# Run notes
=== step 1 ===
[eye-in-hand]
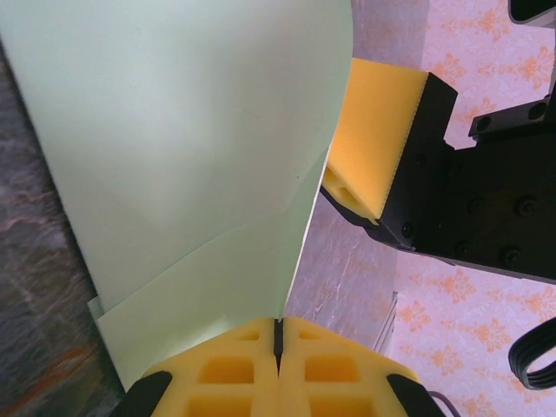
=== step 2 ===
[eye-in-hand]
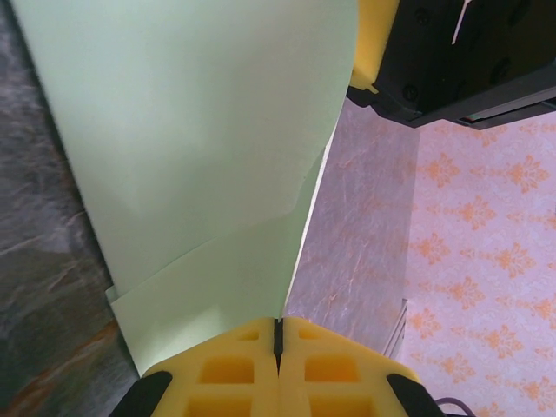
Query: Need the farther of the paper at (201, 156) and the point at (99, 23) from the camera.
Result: the paper at (201, 156)
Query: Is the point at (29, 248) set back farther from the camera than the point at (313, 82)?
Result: no
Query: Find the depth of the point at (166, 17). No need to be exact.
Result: approximately 7 centimetres
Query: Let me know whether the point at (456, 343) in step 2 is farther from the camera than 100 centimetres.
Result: no
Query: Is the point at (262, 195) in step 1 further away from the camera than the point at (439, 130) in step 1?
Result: no
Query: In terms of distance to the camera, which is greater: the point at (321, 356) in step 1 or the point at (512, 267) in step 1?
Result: the point at (512, 267) in step 1
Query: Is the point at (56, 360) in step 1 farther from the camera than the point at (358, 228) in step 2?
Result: no
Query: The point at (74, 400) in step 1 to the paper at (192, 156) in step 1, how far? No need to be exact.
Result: approximately 6 centimetres
